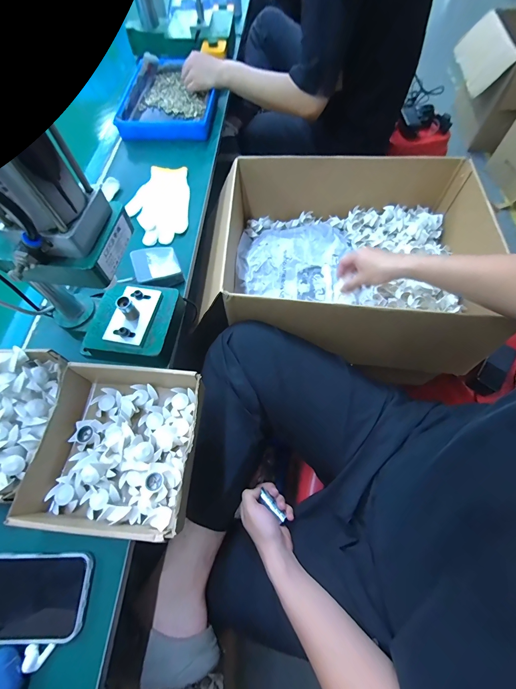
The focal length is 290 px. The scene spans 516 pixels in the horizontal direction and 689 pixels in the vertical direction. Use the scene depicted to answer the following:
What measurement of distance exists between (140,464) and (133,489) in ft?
0.121

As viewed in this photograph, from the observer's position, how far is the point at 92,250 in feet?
0.978

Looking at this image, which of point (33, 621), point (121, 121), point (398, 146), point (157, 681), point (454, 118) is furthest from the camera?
point (454, 118)

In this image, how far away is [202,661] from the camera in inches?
16.18

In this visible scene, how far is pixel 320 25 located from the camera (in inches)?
26.57

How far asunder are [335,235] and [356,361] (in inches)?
14.00

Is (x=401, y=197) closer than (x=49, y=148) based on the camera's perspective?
No

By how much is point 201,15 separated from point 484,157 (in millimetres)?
1935

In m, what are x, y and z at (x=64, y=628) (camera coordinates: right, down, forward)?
(-0.219, 0.322, 0.332)

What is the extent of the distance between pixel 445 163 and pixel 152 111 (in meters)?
0.784

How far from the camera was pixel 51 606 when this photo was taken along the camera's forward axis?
348 mm

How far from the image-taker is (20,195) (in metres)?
0.243

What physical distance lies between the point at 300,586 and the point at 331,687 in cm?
9.8

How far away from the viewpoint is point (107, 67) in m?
1.246

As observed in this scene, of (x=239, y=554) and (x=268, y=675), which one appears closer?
(x=239, y=554)

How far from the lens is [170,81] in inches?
34.69

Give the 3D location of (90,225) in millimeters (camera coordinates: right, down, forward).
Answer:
(-169, -120, 295)

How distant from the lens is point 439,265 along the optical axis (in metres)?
0.462

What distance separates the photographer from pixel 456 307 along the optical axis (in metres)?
0.616

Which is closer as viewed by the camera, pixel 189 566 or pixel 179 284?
pixel 189 566

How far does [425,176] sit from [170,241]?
63.3 centimetres

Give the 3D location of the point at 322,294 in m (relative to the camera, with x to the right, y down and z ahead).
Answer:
(0.156, -0.120, 0.709)

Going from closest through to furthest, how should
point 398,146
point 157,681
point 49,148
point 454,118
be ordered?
point 49,148, point 157,681, point 398,146, point 454,118
